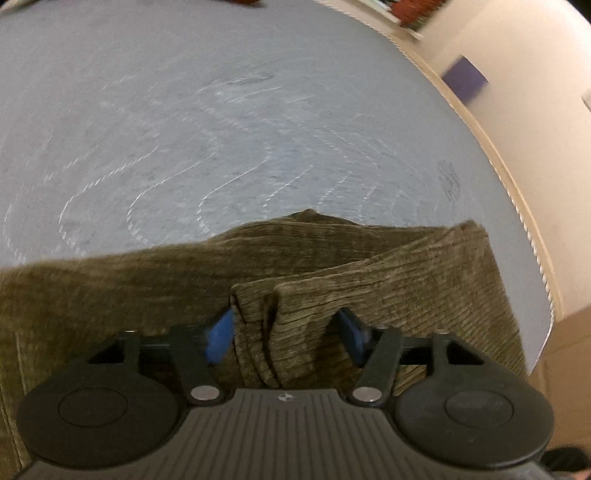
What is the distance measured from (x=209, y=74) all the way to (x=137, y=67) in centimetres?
9.0

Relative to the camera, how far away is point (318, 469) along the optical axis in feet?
0.126

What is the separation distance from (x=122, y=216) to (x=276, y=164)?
0.145 meters

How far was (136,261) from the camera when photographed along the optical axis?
0.133 m

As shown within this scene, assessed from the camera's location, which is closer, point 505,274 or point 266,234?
point 266,234

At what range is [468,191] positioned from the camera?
1.619ft

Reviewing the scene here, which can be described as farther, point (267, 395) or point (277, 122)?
point (277, 122)

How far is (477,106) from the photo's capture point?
966mm

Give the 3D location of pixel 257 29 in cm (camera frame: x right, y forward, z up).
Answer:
(-5.4, 41.7, 43.6)

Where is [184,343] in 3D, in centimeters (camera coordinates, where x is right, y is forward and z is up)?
(-3.4, 8.5, -3.2)

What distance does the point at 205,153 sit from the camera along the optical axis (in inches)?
8.54

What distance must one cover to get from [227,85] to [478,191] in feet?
1.979

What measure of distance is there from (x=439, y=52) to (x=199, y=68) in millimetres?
1459

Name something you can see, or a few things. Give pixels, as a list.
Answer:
- corduroy pants (388, 280)

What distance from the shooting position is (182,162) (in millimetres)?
202

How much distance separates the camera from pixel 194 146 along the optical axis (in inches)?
8.43

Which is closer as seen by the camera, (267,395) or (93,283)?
(267,395)

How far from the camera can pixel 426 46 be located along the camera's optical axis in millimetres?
1030
